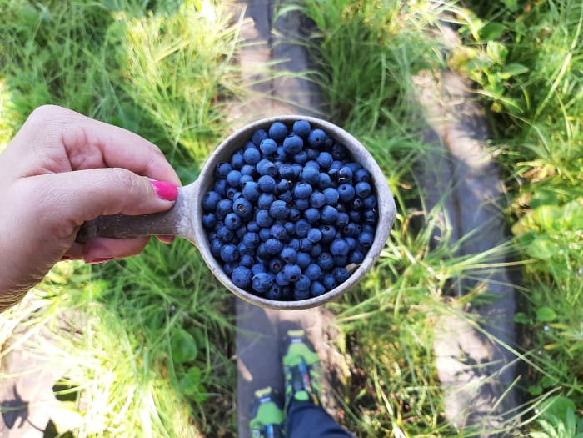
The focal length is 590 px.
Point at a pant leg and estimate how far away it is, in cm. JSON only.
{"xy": [311, 422], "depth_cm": 128.9}
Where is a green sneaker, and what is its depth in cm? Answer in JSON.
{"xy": [301, 370], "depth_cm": 134.5}
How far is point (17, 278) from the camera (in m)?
0.95
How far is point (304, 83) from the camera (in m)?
1.49
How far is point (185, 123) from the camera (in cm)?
137.2
